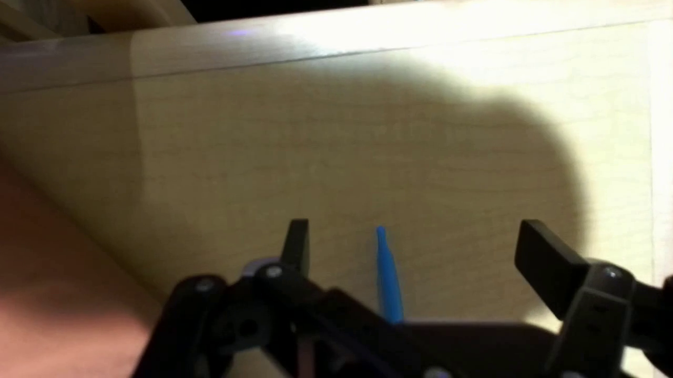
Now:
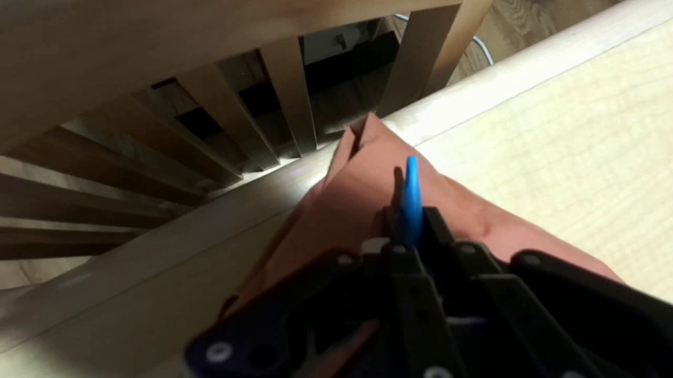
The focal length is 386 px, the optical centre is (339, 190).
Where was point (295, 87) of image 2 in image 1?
out of view
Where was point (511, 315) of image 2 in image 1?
on the gripper
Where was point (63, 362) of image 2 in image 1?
out of view
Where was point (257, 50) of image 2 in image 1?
out of view
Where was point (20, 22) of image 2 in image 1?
out of view
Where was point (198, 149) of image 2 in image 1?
out of view
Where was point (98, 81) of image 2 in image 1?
out of view
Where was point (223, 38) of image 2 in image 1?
out of view
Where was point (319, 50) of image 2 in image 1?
out of view
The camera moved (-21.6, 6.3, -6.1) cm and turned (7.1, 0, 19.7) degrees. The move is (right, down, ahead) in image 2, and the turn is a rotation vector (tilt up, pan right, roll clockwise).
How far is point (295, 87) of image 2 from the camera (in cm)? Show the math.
Match in image 1: out of view, so can't triangulate
Estimated depth ≈ 25.9 cm
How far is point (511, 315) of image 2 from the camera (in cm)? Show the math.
Match in image 1: it moves with the camera, so can't triangulate
Estimated depth ≈ 8.9 cm
